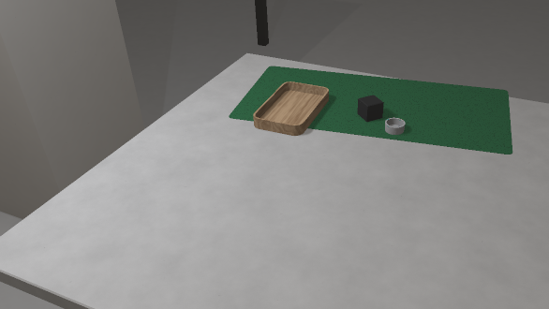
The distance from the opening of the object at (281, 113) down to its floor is 20 mm.
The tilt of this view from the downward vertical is 57°.
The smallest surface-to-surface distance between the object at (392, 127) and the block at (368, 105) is 30 mm.
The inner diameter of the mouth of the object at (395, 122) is 32 mm.
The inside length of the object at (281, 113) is 167 mm.
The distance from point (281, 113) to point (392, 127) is 230 mm.
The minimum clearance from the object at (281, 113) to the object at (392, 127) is 142 mm.
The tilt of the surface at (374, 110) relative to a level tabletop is 90°.
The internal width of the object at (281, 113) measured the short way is 99 mm.
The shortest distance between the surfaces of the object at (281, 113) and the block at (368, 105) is 75 mm.
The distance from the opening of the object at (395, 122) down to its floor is 13 mm.
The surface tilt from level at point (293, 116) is 0°.
